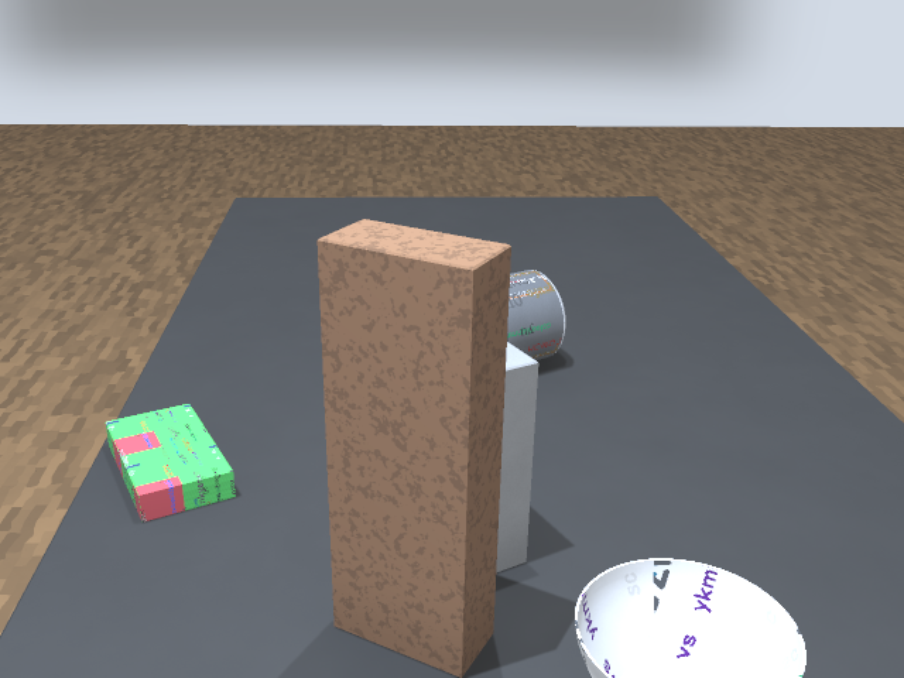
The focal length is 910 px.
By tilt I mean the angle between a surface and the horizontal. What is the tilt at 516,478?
About 90 degrees.
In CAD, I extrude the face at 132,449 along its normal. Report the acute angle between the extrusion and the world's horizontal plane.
About 90 degrees.
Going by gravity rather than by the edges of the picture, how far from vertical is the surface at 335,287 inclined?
About 0 degrees.
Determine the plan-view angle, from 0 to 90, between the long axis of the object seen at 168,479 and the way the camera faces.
About 30 degrees.
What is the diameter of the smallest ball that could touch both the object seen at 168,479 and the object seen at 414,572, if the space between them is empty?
About 11.0 cm.
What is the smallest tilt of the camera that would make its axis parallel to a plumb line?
About 66 degrees.
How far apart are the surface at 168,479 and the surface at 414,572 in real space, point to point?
About 17.8 cm.
